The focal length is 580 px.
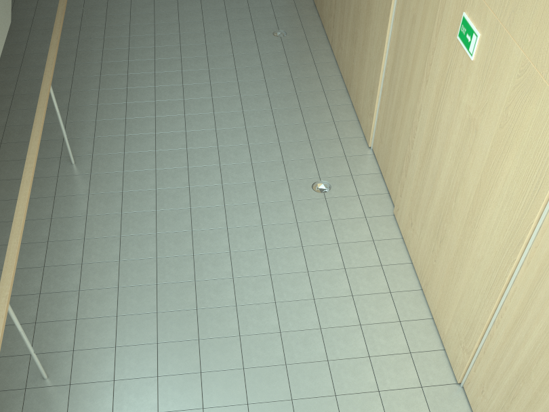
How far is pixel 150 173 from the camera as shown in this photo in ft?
20.0

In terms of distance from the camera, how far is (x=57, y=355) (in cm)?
427

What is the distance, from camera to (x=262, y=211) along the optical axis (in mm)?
5644

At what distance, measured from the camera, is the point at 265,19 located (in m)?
8.78

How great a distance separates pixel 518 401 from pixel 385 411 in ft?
3.13

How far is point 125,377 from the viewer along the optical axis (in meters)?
4.11

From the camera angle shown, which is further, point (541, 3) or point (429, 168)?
point (429, 168)

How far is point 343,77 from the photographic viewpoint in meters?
7.51

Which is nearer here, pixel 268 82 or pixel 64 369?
pixel 64 369

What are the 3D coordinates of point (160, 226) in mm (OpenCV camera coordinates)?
(-1043, 191, 5460)

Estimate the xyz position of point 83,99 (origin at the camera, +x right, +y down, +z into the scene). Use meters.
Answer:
(-2.17, -1.15, 7.18)

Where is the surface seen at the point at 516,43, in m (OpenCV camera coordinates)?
(1.28, -0.82, 3.47)

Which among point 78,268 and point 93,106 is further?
point 93,106

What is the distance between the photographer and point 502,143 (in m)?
3.56

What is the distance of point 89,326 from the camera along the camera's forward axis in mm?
4504

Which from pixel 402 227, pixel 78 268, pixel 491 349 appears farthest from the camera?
pixel 402 227

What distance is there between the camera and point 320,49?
8146 mm

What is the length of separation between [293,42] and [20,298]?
5054 millimetres

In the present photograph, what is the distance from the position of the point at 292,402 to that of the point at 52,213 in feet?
10.0

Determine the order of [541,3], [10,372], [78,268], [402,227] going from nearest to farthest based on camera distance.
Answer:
1. [541,3]
2. [10,372]
3. [78,268]
4. [402,227]

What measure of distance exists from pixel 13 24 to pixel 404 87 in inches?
227

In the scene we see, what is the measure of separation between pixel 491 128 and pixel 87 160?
161 inches

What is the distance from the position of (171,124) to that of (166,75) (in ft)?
3.45
